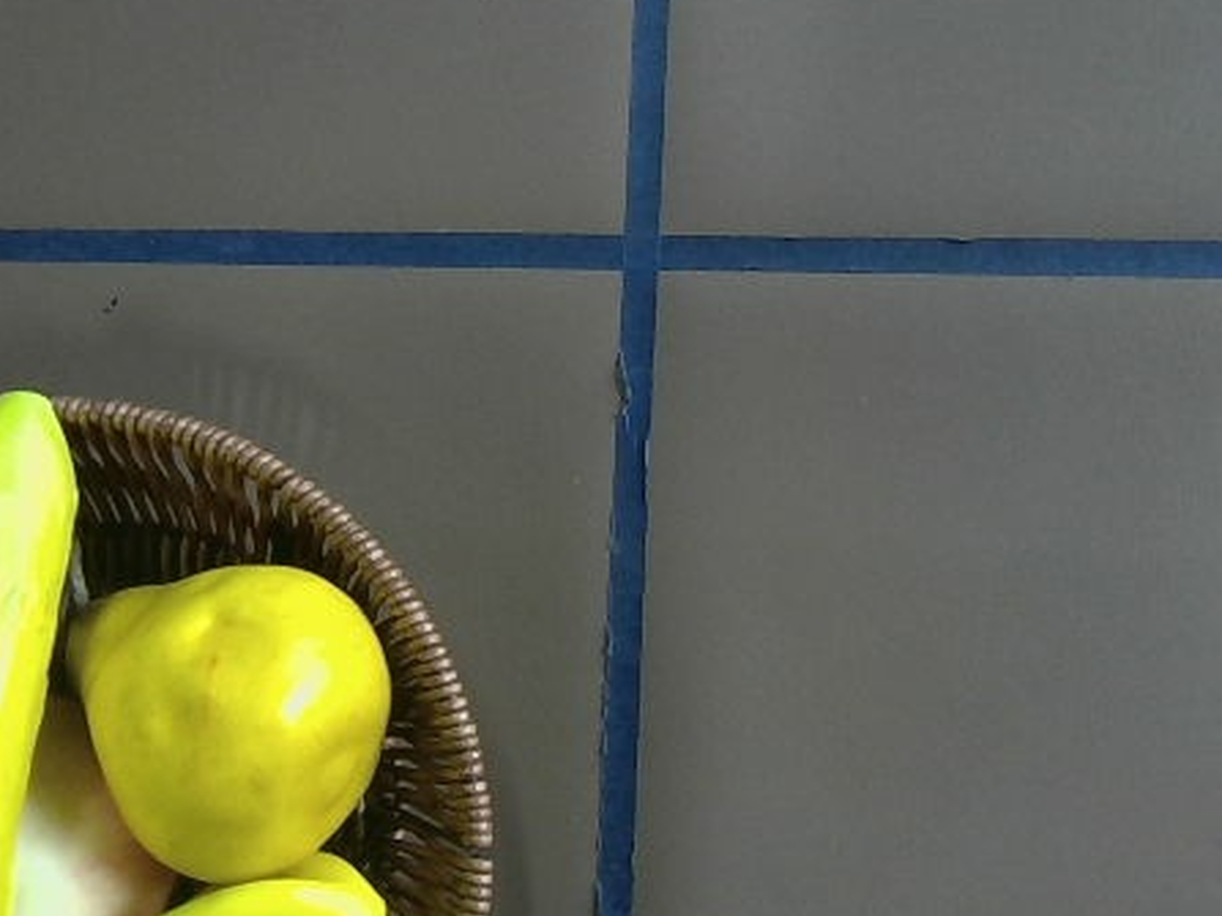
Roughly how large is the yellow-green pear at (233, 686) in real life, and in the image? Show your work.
Real span ≈ 7.3 cm
Edges: (205, 573), (280, 870)
Apparent span = √((280 − 205)² + (870 − 573)²) = 306 px
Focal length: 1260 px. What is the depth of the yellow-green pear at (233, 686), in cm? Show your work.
Distance = focal length × real span ÷ apparent span = 1260 × 7.3 ÷ 306 = 30.1 cm
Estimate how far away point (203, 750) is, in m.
0.279
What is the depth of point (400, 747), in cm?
33.6
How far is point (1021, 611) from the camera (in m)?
0.343
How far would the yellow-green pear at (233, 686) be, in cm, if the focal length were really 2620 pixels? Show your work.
Distance = focal length × real span ÷ apparent span = 2620 × 7.3 ÷ 306 = 62.5 cm
